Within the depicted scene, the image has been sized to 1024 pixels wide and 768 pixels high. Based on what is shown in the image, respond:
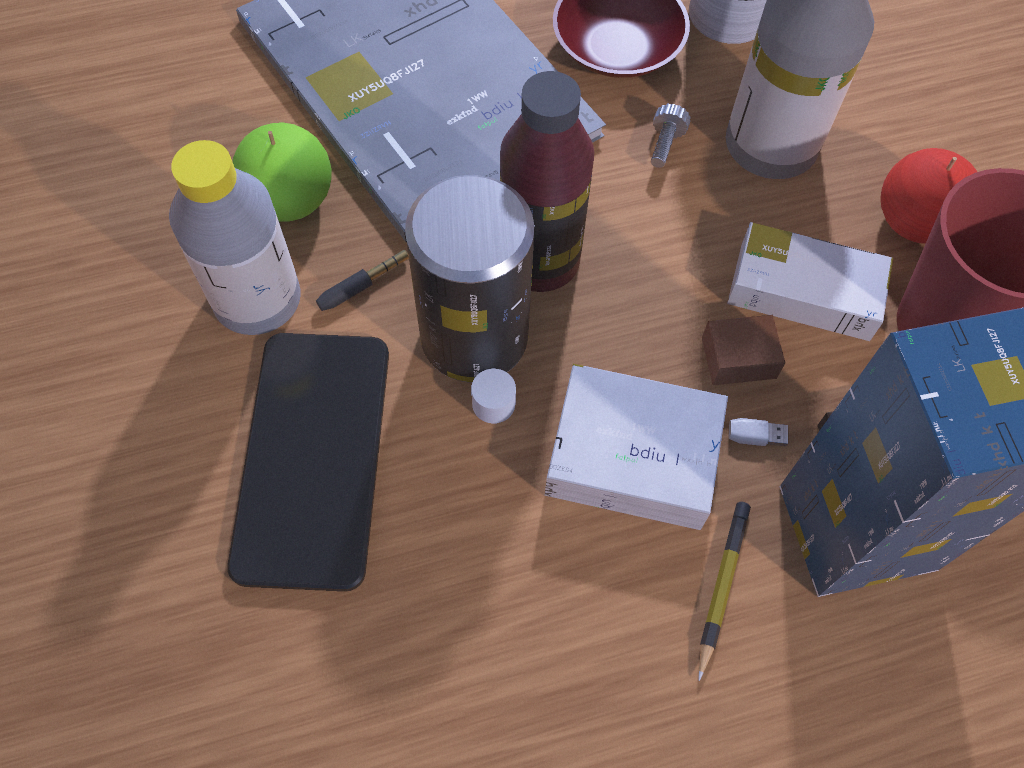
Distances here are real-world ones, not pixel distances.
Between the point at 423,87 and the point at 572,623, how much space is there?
1.230 ft

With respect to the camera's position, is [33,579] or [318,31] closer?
[33,579]

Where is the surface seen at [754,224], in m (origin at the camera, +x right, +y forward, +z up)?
(0.151, 0.635, 0.099)

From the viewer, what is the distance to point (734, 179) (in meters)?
0.68

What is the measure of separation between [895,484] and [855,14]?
0.933ft

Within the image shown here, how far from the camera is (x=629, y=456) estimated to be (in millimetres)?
561

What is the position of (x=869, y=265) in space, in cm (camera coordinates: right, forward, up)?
(21.9, 62.3, 7.2)

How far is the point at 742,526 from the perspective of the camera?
1.864 feet

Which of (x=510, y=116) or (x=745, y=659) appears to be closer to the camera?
(x=745, y=659)

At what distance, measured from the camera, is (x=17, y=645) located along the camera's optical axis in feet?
1.78

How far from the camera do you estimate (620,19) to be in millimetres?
738

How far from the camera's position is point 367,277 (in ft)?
2.07

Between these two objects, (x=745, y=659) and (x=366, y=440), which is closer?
(x=745, y=659)

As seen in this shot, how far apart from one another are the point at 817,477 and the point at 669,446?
0.266 ft

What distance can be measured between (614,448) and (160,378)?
0.28 meters

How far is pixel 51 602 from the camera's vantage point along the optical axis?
552mm

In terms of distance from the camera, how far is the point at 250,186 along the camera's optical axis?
0.55 metres
